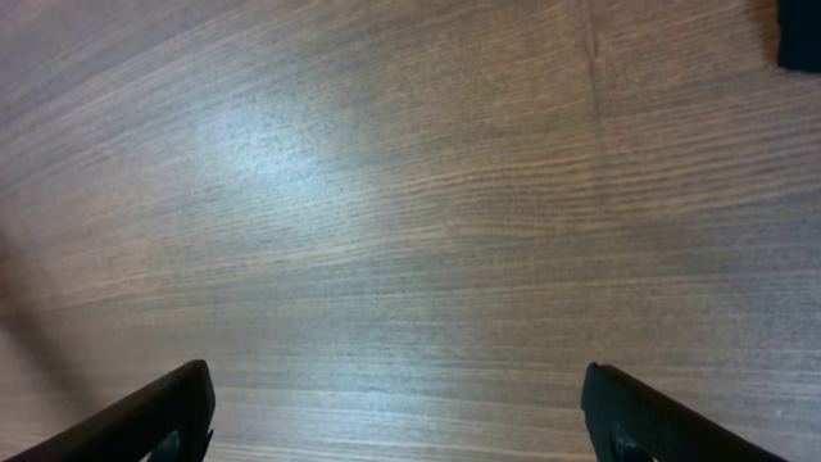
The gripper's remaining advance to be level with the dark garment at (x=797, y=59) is 4 inches.
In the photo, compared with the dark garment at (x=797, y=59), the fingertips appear lower.
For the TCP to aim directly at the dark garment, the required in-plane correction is 6 inches right and 3 inches up.
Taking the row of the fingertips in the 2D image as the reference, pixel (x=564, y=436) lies below it.
